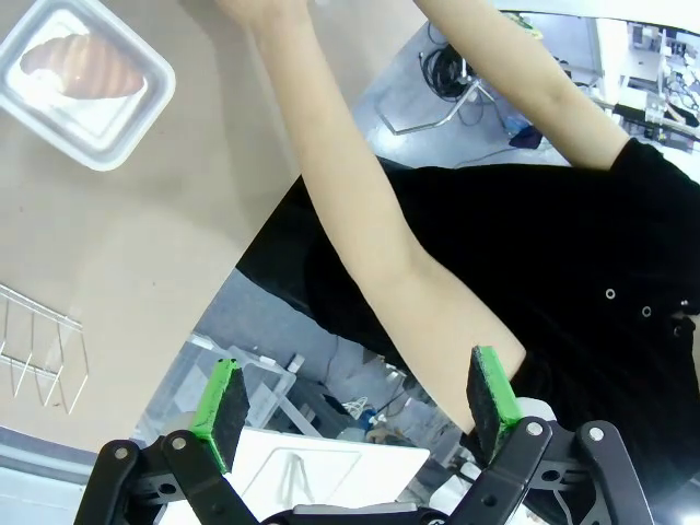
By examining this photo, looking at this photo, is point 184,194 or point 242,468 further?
point 242,468

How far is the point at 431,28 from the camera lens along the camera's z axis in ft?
5.786

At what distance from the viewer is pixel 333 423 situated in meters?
2.035

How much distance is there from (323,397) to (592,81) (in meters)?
2.395

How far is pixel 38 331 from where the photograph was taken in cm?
38.8

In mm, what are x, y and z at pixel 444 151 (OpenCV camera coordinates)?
(548, -699, 2221)

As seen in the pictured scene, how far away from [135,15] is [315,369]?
211.3cm

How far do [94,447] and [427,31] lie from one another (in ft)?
6.941

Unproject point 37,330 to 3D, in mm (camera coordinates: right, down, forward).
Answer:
(-394, 75, 386)

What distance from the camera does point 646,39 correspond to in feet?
4.609

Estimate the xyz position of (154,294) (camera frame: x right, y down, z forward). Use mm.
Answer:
(-265, 32, 494)

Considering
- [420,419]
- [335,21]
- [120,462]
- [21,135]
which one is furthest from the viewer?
[420,419]

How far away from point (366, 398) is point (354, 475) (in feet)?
5.453

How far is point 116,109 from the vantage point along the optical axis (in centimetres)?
37.0

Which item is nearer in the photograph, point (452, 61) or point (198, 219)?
point (198, 219)

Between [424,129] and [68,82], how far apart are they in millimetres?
1943

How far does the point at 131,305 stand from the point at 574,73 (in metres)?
2.518

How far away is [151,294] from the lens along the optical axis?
49.1 cm

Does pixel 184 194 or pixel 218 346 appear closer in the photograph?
pixel 184 194

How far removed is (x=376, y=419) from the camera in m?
3.028

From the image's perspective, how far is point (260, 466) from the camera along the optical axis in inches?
31.79

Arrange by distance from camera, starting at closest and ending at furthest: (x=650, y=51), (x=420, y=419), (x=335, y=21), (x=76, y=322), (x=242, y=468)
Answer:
(x=76, y=322) < (x=335, y=21) < (x=242, y=468) < (x=650, y=51) < (x=420, y=419)

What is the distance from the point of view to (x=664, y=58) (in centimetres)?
139.2
